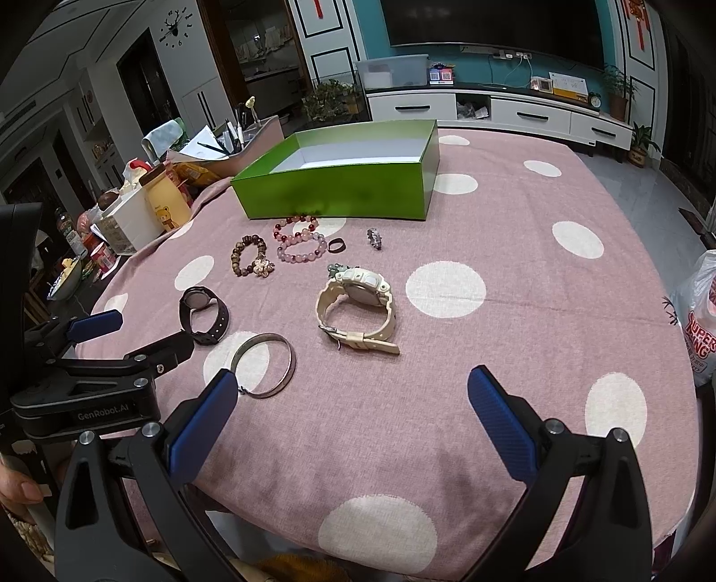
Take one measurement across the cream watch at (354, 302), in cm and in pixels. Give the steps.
Actual size ≈ 6.3 cm
Edge pixels: (351, 268), (359, 349)
Size in pixels = √((359 − 351)² + (349 − 268)²) = 81 px
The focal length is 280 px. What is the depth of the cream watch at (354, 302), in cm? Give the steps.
Depth = focal length × actual size ÷ size in pixels = 280 × 6.3 ÷ 81 = 21.8 cm
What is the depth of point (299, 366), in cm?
21.4
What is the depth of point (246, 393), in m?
0.20
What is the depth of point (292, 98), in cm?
312.9
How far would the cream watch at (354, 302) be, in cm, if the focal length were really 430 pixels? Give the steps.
Depth = focal length × actual size ÷ size in pixels = 430 × 6.3 ÷ 81 = 33.4 cm
